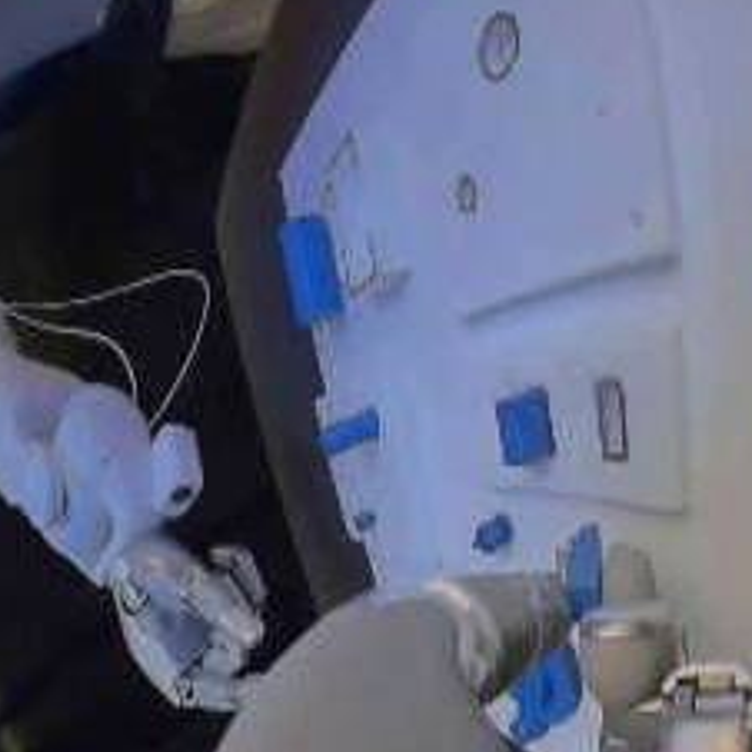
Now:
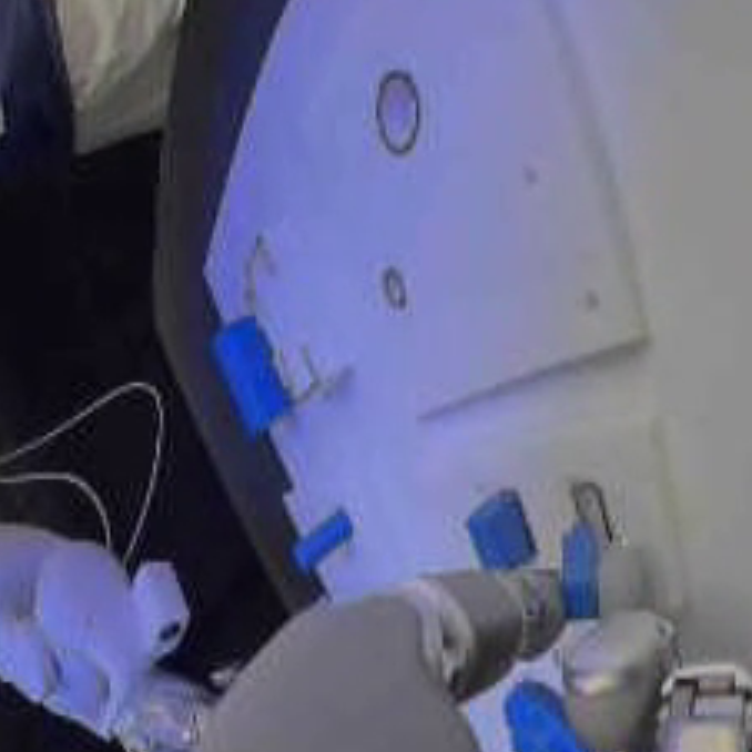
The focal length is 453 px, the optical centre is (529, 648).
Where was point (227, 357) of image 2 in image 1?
[289, 248]
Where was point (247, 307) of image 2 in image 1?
[319, 201]
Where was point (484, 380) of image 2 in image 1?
[532, 281]
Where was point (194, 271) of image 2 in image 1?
[268, 169]
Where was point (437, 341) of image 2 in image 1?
[497, 243]
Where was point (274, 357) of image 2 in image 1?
[334, 252]
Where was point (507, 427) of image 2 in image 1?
[545, 330]
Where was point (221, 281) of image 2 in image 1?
[295, 177]
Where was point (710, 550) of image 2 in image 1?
[713, 459]
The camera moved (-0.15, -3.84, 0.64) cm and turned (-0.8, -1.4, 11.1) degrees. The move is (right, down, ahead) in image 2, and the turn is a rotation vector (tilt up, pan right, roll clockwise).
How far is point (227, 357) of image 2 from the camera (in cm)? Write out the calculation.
In image 1: (289, 248)
Lens distortion: too large to triangulate
Depth by eye ≈ 22.2 cm
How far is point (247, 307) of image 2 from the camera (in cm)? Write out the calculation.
In image 1: (319, 201)
Lens distortion: too large to triangulate
Depth by eye ≈ 22.6 cm
